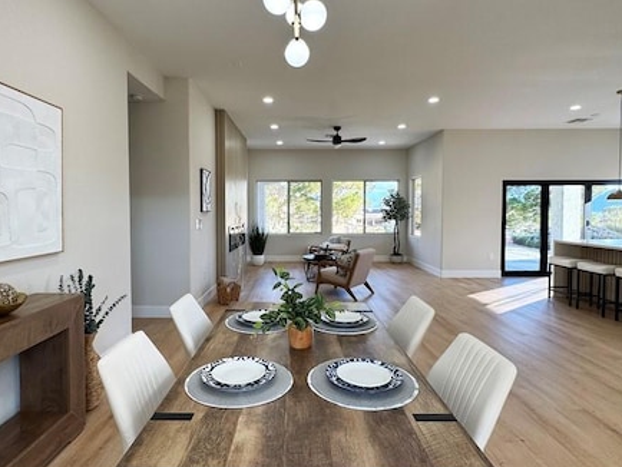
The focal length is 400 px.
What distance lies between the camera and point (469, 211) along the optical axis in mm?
7978

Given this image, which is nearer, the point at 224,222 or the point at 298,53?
the point at 298,53

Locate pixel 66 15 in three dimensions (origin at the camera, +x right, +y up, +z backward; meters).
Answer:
(-1.69, 1.51, -2.65)

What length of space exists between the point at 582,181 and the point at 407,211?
3.62 m

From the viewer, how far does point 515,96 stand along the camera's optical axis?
571cm

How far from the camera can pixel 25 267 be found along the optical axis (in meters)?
2.27

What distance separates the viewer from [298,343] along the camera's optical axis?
176 centimetres

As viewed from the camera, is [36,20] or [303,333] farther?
[36,20]

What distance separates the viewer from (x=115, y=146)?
11.2ft

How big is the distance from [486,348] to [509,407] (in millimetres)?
1664

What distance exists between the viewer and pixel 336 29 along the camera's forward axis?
3471mm

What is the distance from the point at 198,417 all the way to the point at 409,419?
62cm

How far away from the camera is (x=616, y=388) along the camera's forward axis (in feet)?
10.3

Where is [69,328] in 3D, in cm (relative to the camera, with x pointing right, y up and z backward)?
(-137, -54, -219)

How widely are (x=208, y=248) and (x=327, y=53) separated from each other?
10.3ft

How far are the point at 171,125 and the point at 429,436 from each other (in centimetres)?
448

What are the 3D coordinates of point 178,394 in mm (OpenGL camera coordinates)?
(-445, -537, -1310)

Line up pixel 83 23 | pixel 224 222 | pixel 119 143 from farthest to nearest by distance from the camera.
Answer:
pixel 224 222 → pixel 119 143 → pixel 83 23

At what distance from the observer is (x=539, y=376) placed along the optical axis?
338cm

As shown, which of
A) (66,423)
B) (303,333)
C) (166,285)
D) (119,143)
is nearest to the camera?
(303,333)

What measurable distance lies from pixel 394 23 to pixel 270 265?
717 centimetres

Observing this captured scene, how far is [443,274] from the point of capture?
8085 mm
